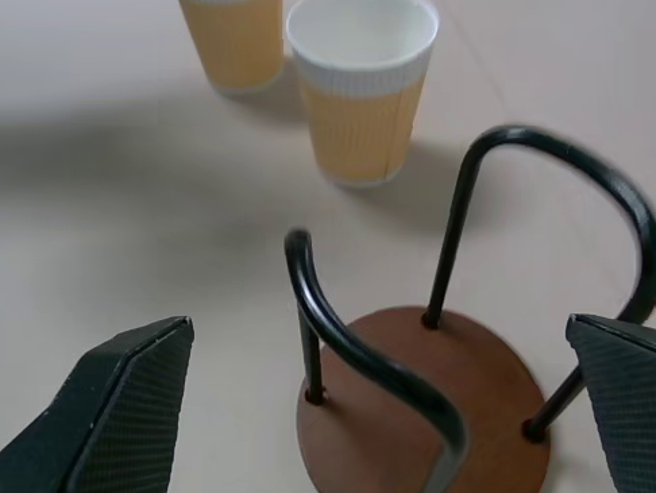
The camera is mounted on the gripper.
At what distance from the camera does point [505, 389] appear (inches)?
9.1 in.
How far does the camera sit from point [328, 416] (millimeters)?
224 mm.
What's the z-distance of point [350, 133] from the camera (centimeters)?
28.6 cm.
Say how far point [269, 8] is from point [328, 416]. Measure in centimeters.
24.7 cm.
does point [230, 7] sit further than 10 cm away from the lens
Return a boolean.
True
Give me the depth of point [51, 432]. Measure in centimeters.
6.3 cm.
